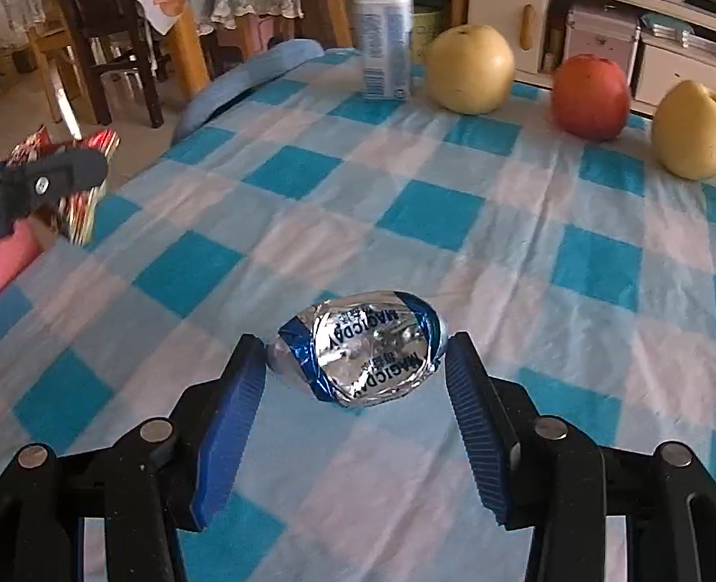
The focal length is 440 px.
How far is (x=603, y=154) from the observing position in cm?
30.6

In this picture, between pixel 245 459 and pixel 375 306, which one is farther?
pixel 245 459

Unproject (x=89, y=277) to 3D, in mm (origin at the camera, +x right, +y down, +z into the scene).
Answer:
(-179, -4, 256)

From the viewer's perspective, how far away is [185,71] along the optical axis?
1222 millimetres

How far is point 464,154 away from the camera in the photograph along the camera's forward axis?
314 mm

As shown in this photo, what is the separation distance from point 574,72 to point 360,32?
0.617ft

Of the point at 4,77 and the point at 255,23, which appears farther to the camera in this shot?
the point at 4,77

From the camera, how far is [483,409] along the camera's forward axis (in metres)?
0.091

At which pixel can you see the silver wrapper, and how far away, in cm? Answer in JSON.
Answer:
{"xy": [361, 359], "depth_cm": 11.2}

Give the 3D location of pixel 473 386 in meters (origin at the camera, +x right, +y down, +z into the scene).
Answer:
(0.027, 0.023, 0.099)

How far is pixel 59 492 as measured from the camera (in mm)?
63

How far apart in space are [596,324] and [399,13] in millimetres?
287

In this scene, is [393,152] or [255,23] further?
[255,23]

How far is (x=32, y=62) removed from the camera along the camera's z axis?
2335mm

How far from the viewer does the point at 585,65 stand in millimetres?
287

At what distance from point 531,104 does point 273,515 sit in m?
0.386

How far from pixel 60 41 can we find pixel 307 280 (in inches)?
69.88

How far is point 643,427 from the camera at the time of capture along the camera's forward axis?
16.8 cm
